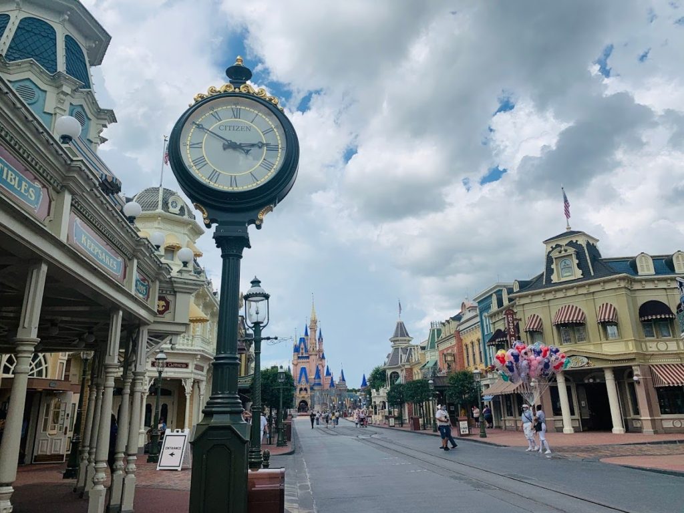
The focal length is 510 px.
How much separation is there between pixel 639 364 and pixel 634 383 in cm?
125

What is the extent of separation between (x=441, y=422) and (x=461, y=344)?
92.2 feet

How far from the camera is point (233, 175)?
245 inches

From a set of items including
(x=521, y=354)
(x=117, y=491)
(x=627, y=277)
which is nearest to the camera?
(x=117, y=491)

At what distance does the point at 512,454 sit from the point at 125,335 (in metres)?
14.6

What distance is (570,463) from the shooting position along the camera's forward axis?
15141mm

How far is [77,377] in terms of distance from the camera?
71.3ft

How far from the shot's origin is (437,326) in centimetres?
6097

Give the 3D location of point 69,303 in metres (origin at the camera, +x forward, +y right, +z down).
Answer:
(8.14, -4.36, 0.75)

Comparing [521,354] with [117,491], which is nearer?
[117,491]

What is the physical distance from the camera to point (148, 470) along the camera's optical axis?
15.9 m

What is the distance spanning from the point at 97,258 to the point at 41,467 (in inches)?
561

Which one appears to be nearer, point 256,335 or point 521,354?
point 256,335

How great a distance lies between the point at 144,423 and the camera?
1125 inches

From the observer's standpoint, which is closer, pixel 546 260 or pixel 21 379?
pixel 21 379

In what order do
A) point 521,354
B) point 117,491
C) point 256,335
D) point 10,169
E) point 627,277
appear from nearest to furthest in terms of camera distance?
point 10,169 → point 117,491 → point 256,335 → point 521,354 → point 627,277

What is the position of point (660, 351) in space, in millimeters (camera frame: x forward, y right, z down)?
(29547, 18480, 5515)

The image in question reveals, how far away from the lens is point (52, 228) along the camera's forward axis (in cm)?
538

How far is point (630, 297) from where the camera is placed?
3083 centimetres

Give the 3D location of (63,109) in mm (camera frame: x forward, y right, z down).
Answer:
(11180, -6099, -3214)

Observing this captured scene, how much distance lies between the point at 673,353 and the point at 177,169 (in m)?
32.2

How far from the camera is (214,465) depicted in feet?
15.9

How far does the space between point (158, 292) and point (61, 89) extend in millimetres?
5314
